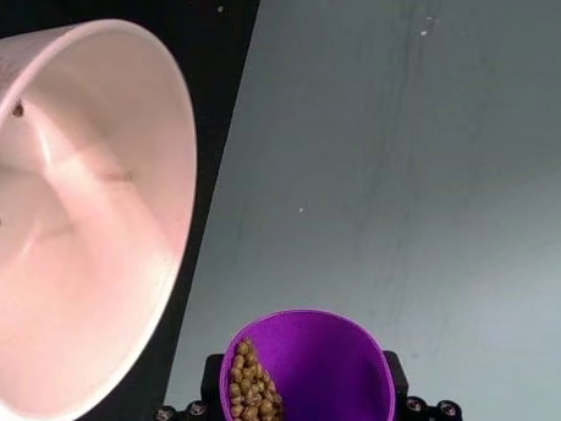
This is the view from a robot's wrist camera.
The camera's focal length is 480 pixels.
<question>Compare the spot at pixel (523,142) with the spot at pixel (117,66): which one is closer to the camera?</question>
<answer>The spot at pixel (117,66).</answer>
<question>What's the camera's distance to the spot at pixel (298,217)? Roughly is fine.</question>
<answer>76 cm.</answer>
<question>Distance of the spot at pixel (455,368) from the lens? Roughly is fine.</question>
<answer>69 cm.</answer>
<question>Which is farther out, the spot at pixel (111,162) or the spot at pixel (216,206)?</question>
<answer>The spot at pixel (216,206).</answer>
